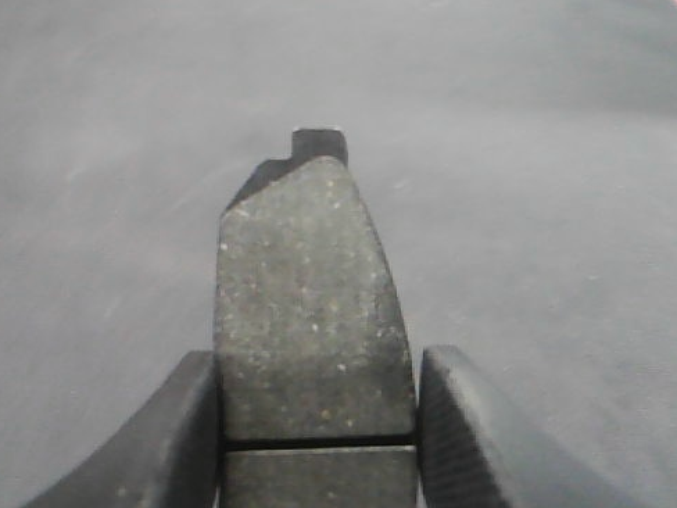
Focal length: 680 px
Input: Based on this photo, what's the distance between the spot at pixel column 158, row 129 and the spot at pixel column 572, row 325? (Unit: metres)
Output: 0.385 meters
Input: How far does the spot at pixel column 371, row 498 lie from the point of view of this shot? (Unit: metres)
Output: 0.122 meters
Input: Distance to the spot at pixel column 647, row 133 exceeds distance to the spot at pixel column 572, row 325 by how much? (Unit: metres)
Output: 0.251 meters
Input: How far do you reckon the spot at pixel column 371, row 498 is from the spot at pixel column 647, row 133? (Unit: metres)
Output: 0.776 meters
